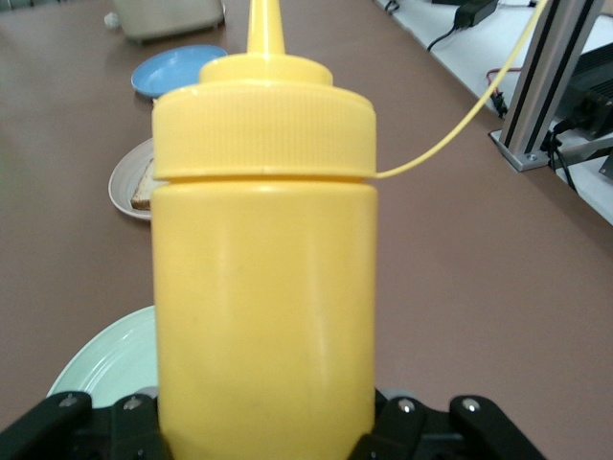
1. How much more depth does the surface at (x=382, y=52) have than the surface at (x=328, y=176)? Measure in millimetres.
665 millimetres
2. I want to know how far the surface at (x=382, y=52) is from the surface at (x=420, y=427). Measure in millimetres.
779 millimetres
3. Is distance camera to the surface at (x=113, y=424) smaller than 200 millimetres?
yes
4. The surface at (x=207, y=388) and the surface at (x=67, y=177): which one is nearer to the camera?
the surface at (x=207, y=388)
